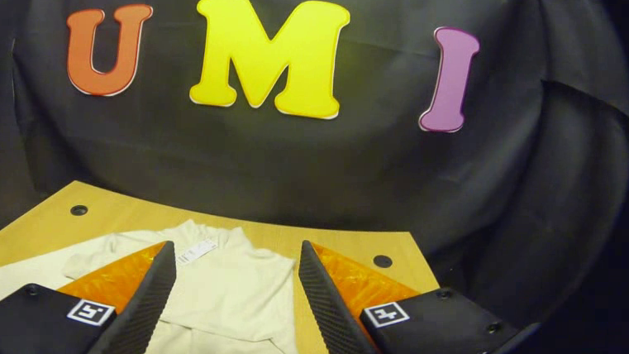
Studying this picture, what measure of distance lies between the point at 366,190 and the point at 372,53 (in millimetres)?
433

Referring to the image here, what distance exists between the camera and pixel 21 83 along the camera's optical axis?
47.7cm

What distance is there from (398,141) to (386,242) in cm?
35.3

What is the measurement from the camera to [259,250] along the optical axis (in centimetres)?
64.6

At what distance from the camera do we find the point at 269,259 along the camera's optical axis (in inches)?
24.57

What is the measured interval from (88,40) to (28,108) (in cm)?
44.5

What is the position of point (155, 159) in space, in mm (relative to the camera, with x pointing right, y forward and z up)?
(-459, 681, 48)

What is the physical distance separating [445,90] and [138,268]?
0.81 metres

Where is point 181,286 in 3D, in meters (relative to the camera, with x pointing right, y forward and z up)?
(-0.259, 0.481, -0.280)

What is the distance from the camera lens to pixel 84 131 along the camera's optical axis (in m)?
0.62

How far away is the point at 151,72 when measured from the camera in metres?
0.58

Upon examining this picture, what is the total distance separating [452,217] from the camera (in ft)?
2.85

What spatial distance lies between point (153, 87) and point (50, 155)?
58.1 centimetres

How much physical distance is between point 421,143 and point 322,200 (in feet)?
1.13

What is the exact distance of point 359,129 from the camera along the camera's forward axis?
0.71 metres

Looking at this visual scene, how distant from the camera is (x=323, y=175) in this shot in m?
0.76

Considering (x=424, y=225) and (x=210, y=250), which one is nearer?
(x=210, y=250)

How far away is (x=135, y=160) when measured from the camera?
26.70 inches

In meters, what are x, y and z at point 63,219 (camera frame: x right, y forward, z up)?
(-0.673, 0.496, -0.178)

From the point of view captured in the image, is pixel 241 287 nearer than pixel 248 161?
Yes

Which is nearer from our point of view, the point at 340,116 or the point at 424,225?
the point at 340,116
